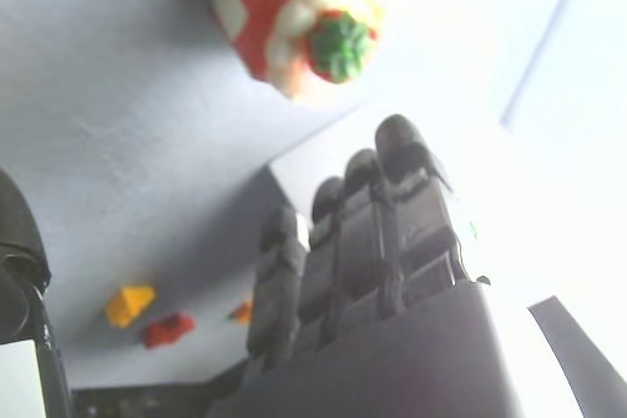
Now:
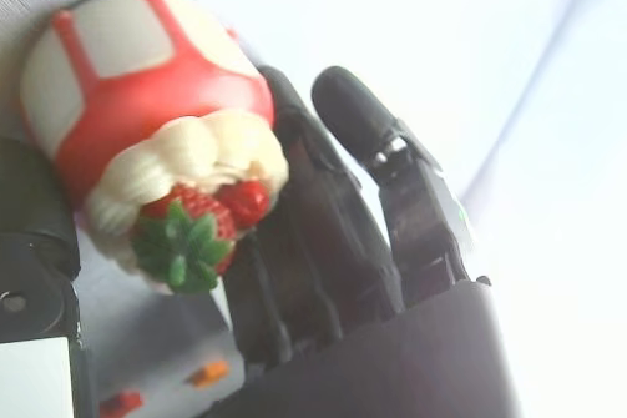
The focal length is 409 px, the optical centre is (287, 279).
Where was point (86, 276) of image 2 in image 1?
[182, 158]
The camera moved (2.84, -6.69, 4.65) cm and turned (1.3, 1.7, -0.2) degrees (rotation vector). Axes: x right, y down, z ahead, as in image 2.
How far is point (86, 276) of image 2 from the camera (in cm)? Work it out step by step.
Match in image 1: (182, 158)
Lens distortion: small
With the camera's turn undone = (182, 158) rotated by (-1.3, -1.7, 0.2) degrees = (170, 167)
Parallax in y = 167 − 276 = -109 px
Pixels from centre = 167 − 279 = -112 px
Depth = (focal length × move down − pixels from centre × move ahead) / parallax = (409 × (-6.69) − (-112) × 4.65) / (-109) = (-2736.21 − (-520.8)) / (-109) = -2215.41 / (-109) = 20.3 cm
